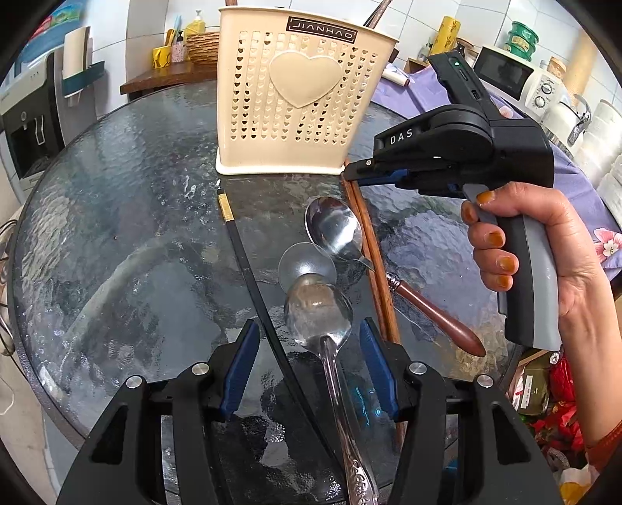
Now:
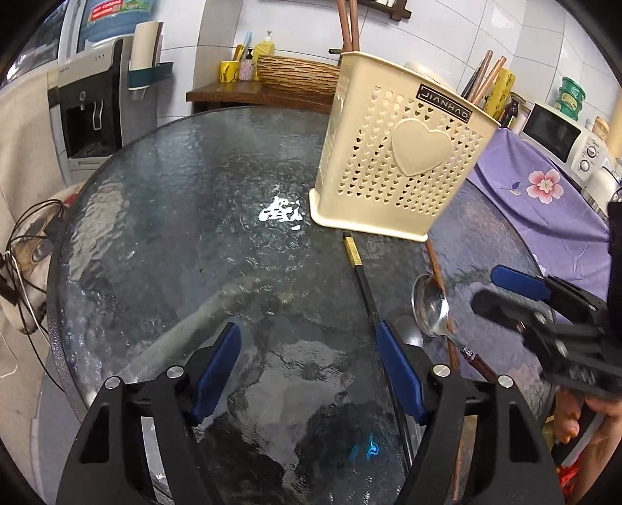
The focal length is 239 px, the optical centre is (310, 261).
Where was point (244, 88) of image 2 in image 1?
[177, 70]
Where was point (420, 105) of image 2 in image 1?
[293, 36]
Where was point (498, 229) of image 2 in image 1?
hidden
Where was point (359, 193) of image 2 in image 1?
[253, 135]
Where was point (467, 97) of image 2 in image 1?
[367, 26]
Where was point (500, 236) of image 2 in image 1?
hidden
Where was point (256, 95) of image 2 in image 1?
[187, 74]
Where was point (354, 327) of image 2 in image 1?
[252, 263]
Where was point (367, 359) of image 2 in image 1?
[267, 294]
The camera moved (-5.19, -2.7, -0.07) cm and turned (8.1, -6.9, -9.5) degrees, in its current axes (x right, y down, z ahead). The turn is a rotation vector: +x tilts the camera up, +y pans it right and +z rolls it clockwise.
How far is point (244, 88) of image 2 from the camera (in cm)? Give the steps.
Same point in image 1: (177, 70)
Lens distortion: too large to triangulate
Estimated depth ≈ 69.1 cm
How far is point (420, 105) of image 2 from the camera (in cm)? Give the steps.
Same point in image 1: (293, 36)
Lens distortion: too large to triangulate
Estimated depth ≈ 13.4 cm
